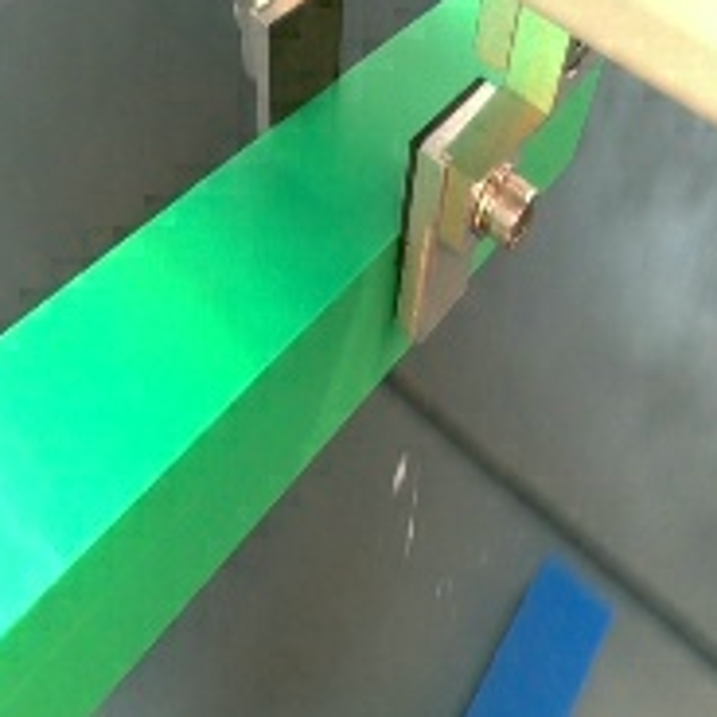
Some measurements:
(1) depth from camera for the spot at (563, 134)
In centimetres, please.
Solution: About 17.4 centimetres.
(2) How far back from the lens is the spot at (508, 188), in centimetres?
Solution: About 10.4 centimetres.
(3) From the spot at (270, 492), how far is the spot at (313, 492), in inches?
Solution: About 9.7 inches.
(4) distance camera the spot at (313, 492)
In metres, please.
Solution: About 0.369 metres.
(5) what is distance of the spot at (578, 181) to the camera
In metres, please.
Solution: About 0.360 metres.
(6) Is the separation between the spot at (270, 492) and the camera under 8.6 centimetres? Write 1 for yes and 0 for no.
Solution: 0
